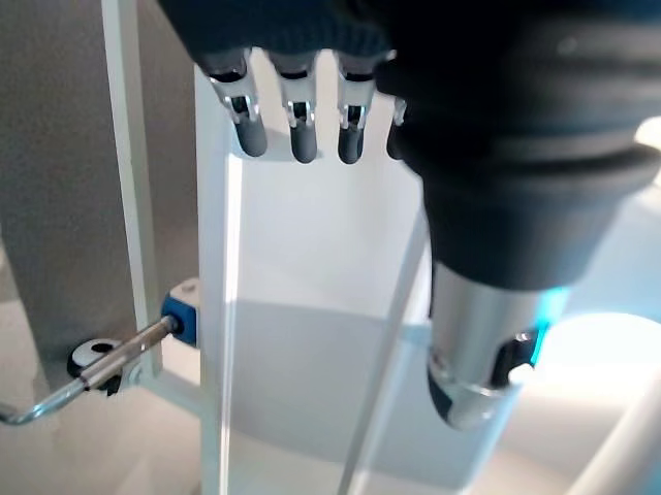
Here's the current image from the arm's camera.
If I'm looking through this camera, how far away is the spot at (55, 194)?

0.568 metres

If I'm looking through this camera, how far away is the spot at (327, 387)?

0.275 metres

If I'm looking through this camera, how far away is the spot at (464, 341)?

0.077 metres

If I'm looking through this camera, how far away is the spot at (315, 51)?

0.075 metres

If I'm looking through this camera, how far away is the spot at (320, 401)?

0.283 metres

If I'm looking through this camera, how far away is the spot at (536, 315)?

0.067 metres

